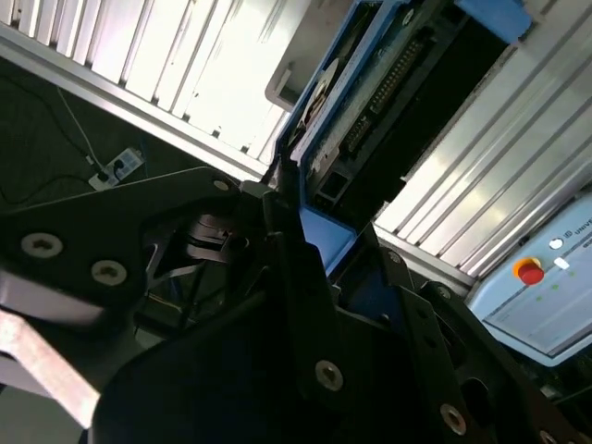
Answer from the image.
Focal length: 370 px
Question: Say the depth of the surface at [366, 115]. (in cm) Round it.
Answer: 11

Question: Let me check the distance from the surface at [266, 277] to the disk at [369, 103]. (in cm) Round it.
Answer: 6

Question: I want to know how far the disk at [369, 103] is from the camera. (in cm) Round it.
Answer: 11

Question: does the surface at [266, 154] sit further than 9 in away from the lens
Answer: Yes

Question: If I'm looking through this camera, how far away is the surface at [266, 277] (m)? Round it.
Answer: 0.09

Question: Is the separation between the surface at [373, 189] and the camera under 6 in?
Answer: Yes

